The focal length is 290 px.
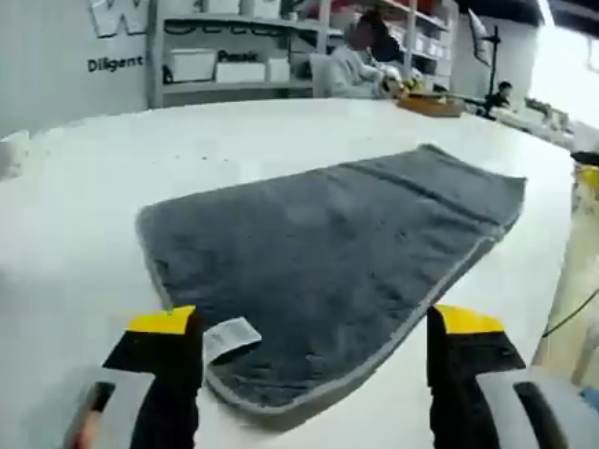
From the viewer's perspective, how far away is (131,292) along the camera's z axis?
9.93 inches

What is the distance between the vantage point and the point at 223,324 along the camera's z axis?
23.3 centimetres

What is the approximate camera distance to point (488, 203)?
38.2 cm

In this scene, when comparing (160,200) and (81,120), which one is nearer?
(160,200)

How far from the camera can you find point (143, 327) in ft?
0.297

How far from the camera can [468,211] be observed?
0.365m

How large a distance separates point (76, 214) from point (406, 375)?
45.8 cm

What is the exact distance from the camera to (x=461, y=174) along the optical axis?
17.90 inches

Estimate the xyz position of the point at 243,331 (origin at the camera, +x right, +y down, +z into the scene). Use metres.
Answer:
(-0.047, 0.090, 0.229)

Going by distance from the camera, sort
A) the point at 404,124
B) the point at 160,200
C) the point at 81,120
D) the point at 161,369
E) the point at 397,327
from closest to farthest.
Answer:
1. the point at 161,369
2. the point at 397,327
3. the point at 160,200
4. the point at 404,124
5. the point at 81,120

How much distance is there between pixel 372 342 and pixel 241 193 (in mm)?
265

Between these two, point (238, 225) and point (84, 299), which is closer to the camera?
point (84, 299)

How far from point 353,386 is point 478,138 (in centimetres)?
67.6

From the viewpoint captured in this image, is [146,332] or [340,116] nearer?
[146,332]

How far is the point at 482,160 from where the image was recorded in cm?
50.8

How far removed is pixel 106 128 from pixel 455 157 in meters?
0.873

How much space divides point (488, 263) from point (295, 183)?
0.927 ft

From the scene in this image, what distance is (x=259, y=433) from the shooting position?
0.161m

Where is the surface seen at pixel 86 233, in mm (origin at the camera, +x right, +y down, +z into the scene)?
(-285, 23, 315)

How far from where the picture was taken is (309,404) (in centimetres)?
18.0

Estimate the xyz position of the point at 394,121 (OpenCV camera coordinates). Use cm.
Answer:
(24.3, -25.8, 68.5)

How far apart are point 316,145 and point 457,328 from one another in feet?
1.615

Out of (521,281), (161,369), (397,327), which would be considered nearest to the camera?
(161,369)
